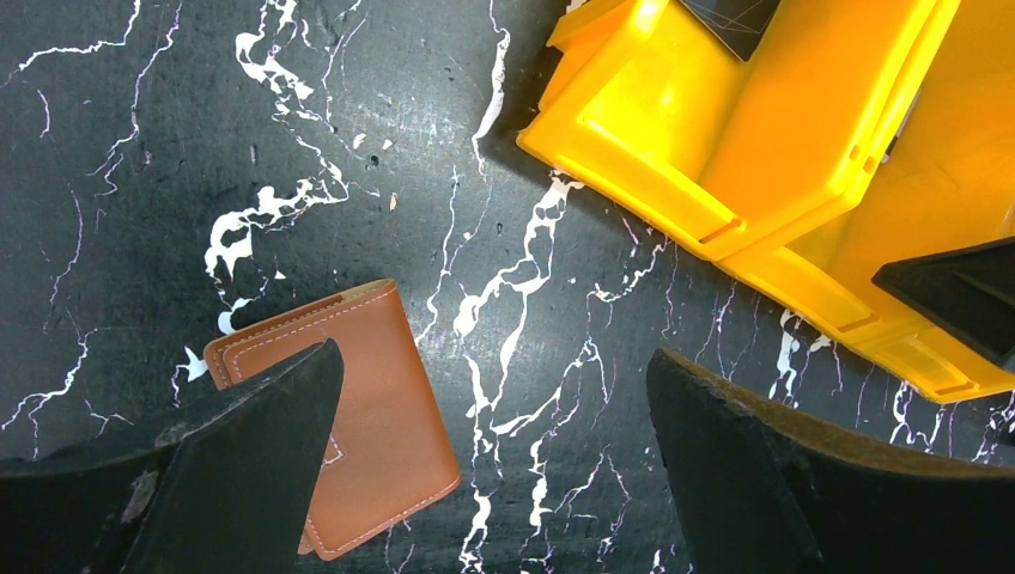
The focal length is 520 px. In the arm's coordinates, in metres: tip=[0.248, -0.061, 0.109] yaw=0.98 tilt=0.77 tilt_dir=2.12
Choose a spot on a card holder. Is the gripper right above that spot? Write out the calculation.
Card holder: pixel (389, 466)
Spot straight below the gripper: (414, 293)
Error right in the image ≈ -0.017 m
Error up in the image ≈ -0.073 m
Image right, in the arm's axes = (cos(yaw), sin(yaw)) = (cos(0.98), sin(0.98)) = (0.557, 0.830)
Image up, in the arm's axes = (-sin(yaw), cos(yaw)) = (-0.830, 0.557)
Move = error right × image right + error up × image up = -0.017 × (0.557, 0.830) + (-0.073) × (-0.830, 0.557) = (0.051, -0.055) m
Target = tip + move = (0.248, -0.061) + (0.051, -0.055) = (0.299, -0.116) m
Distance to move = √(0.051² + (-0.055)²) = 0.075 m
Lined up (within 0.02 m)? 0.075 ≥ 0.02, so no
